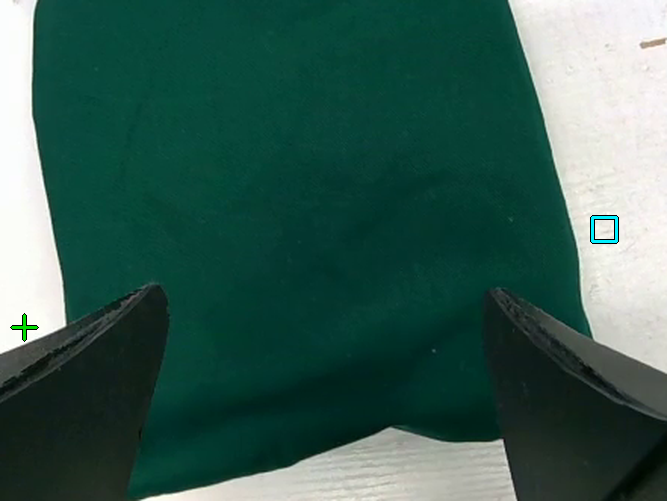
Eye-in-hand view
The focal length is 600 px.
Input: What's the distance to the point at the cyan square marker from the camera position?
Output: 23.2 centimetres
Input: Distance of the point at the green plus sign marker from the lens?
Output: 28.0 centimetres
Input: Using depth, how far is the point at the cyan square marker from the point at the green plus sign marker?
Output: 25.9 centimetres
